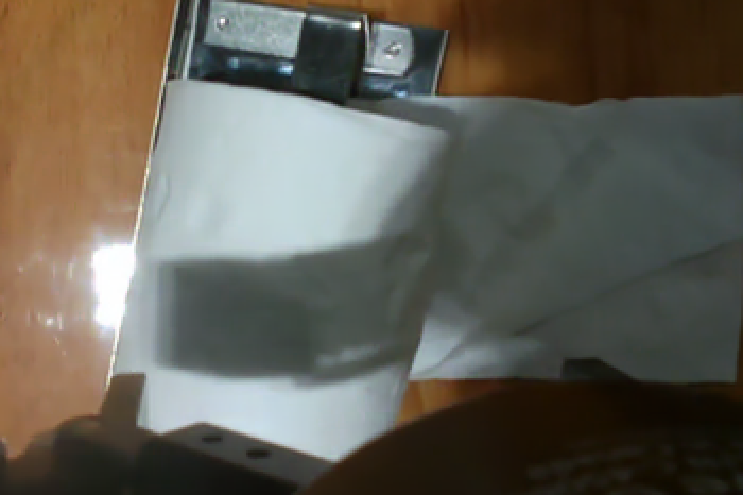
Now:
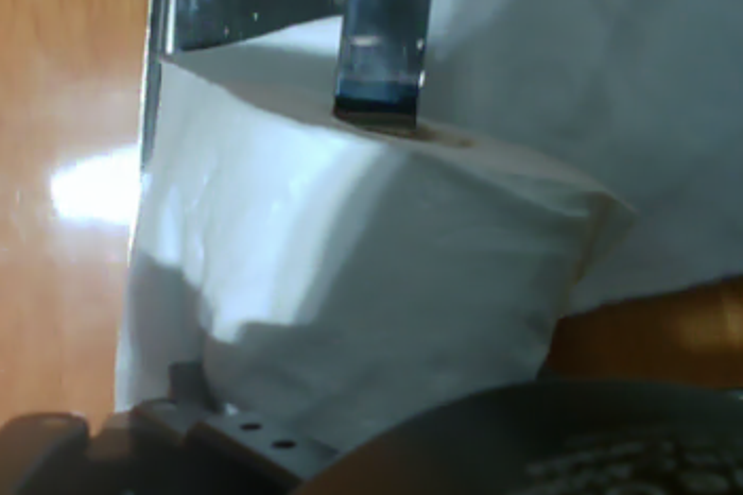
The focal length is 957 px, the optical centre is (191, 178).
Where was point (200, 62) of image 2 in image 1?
hidden
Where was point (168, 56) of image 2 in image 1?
hidden
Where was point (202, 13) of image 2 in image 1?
hidden
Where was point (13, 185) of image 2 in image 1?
[67, 333]
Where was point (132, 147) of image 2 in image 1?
hidden
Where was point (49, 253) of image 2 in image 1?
[92, 389]
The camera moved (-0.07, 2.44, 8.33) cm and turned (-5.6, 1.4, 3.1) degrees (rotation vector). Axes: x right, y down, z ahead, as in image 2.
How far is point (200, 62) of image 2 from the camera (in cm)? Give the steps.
Same point in image 1: hidden, so can't triangulate
Estimated depth ≈ 28.0 cm
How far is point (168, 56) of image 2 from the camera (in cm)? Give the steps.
Same point in image 1: hidden, so can't triangulate
Estimated depth ≈ 28.4 cm
